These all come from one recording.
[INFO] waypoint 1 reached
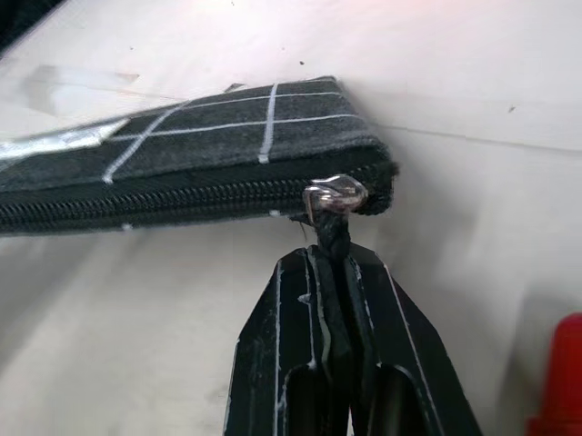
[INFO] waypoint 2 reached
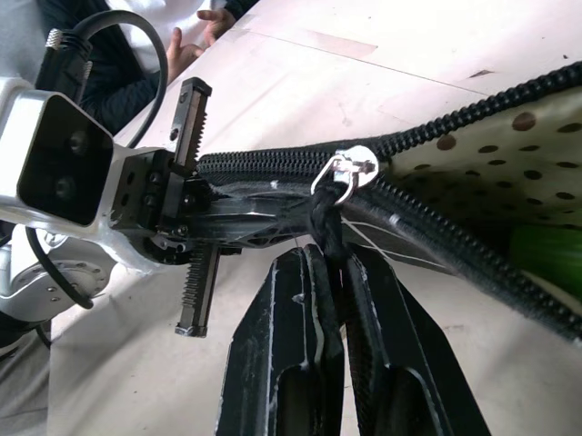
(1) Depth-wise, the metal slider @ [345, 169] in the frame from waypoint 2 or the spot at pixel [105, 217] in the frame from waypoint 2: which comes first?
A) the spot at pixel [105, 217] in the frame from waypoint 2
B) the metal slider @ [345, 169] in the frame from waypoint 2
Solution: B)
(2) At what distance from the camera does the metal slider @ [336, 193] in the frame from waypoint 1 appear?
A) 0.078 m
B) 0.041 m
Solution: A)
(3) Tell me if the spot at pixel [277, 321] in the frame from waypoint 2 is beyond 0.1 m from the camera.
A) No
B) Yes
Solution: A)
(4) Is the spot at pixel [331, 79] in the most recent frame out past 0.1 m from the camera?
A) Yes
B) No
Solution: A)
